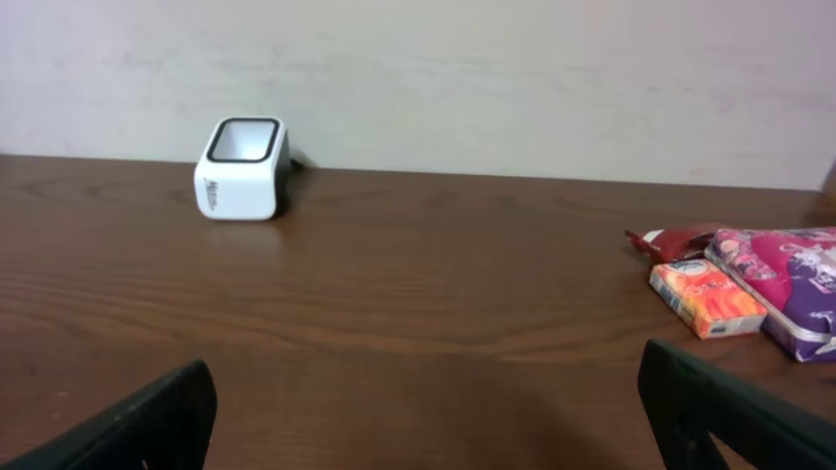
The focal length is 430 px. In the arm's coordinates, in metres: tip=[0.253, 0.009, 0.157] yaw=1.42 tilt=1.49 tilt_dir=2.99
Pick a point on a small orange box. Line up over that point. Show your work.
Small orange box: pixel (721, 312)
Going straight down, the gripper lands: below the image
Error right in the image ≈ 0.250 m
Error up in the image ≈ 0.201 m
Image right, in the arm's axes = (cos(yaw), sin(yaw)) = (cos(1.42), sin(1.42)) = (0.150, 0.989)
Image up, in the arm's axes = (-sin(yaw), cos(yaw)) = (-0.989, 0.150)
Move = error right × image right + error up × image up = 0.250 × (0.150, 0.989) + 0.201 × (-0.989, 0.150) = (-0.161, 0.277) m
Goal = tip + move = (0.253, 0.009) + (-0.161, 0.277) = (0.092, 0.286) m
Distance to move = √((-0.161)² + 0.277²) = 0.320 m
Lined up already (within 0.02 m)? 0.320 ≥ 0.02, so no
